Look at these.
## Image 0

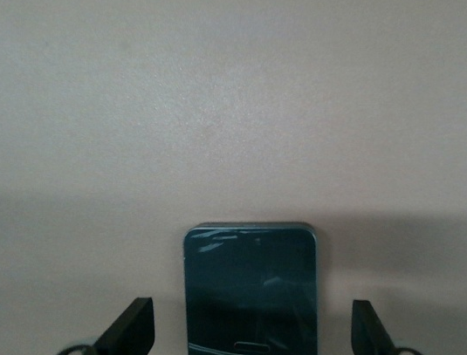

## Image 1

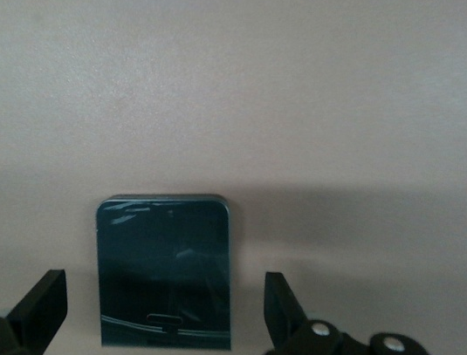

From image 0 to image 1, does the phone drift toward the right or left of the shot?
Left.
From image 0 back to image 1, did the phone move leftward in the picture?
Yes.
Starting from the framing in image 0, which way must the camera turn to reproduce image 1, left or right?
Right.
